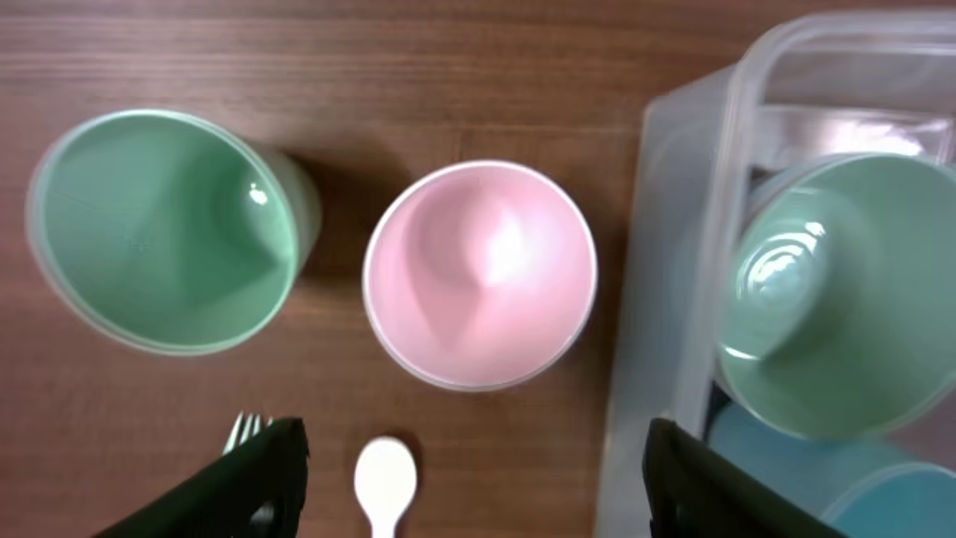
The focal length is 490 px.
- Which side of the pink cup located at column 480, row 278 is the inner side, facing the green cup located at column 174, row 211, in the image, right or left?
Options: right | left
- left
- From the camera's view, which way should the gripper move to get away from the green cup located at column 174, row 211: left or right?
Options: right | left
- right
